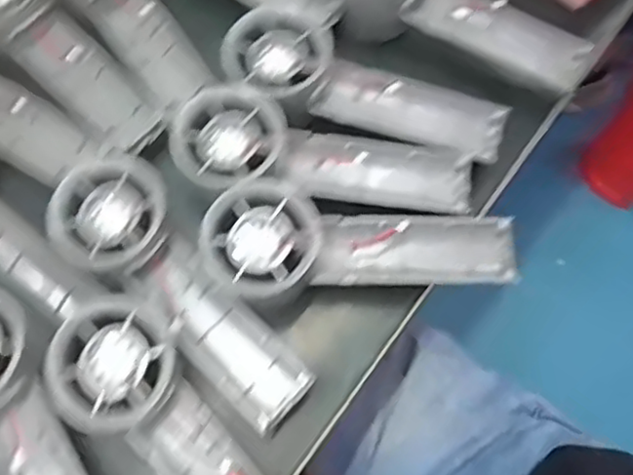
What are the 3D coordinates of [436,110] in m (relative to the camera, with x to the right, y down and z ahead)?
(0.068, -0.073, 0.388)

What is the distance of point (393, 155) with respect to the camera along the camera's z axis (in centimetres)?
38.0

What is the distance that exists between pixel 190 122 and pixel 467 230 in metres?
0.159

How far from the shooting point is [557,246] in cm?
117.3

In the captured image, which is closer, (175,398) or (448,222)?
(175,398)

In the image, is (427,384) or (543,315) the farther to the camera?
(543,315)

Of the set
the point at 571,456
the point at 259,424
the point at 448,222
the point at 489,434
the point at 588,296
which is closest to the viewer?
the point at 259,424

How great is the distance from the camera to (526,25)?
400mm

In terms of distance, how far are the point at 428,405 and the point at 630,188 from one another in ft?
2.429

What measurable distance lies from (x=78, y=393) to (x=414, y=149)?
0.710 feet

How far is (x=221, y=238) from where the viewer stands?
0.339 m

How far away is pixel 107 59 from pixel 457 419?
362mm

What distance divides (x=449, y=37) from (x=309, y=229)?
155 mm

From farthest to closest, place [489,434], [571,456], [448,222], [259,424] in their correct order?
[489,434]
[571,456]
[448,222]
[259,424]

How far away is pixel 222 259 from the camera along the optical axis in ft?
1.103

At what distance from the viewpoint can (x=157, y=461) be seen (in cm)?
32.6

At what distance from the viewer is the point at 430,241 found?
37.1 cm

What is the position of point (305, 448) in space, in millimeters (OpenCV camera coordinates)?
(-6, 108, 360)

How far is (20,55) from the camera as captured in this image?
383mm

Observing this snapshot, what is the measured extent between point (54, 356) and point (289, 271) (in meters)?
0.120

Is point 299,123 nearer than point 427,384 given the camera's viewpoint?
Yes

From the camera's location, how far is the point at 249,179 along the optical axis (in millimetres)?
341

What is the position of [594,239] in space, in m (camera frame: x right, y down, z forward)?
(0.454, 0.000, 1.167)
